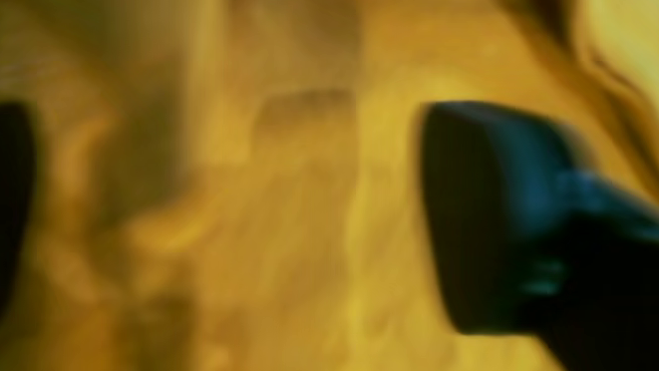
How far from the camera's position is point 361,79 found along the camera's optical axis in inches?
5.30

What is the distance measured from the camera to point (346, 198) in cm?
13.5

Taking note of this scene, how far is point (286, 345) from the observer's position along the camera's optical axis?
143mm

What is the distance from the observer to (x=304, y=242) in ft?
0.450

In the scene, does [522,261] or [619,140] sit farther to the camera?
[619,140]

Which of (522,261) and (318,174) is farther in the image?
(318,174)

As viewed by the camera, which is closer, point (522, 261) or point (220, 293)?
point (522, 261)

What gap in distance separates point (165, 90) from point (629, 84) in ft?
0.371

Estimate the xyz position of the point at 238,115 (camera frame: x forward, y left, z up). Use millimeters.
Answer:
(125, 21, 16)

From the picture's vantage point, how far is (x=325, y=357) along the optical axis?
147 millimetres

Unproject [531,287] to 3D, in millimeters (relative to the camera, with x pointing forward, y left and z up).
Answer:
(78, -26, -13)

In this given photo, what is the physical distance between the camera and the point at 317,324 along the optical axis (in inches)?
5.67

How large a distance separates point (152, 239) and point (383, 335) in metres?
0.068

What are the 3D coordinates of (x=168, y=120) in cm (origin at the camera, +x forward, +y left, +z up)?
(11.5, 3.5, 1.4)

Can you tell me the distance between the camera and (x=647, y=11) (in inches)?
6.20

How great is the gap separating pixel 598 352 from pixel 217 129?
0.271ft

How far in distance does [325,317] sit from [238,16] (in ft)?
0.261

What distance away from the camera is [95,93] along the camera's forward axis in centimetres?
11.1

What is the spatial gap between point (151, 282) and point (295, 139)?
4.9 centimetres

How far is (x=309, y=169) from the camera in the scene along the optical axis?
13.1 centimetres

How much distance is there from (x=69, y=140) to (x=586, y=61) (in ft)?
0.414
